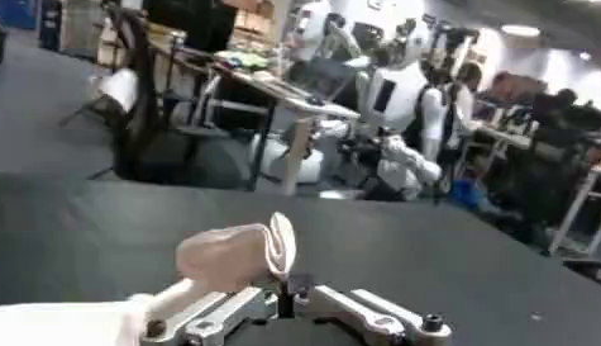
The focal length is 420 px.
### Can you tell me which is farther away, pixel x=181, y=12 or pixel x=273, y=185?
A: pixel x=273, y=185
B: pixel x=181, y=12
A

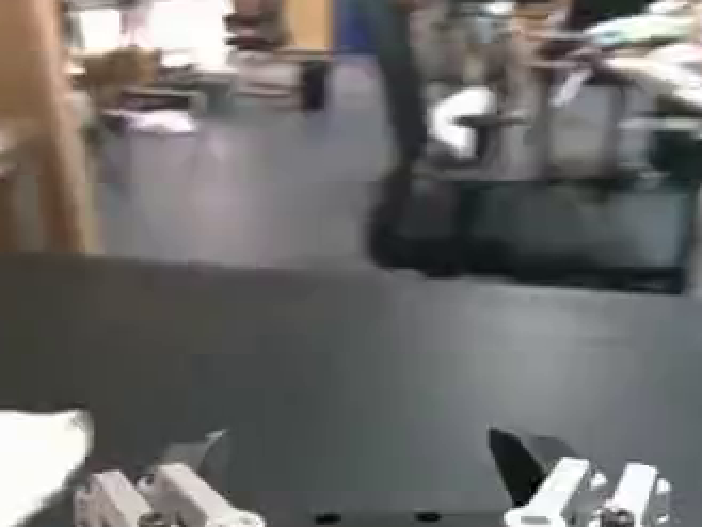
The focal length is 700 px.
### Can you tell me which is farther away, pixel x=41, y=144 or pixel x=5, y=314?
A: pixel x=41, y=144
B: pixel x=5, y=314
A

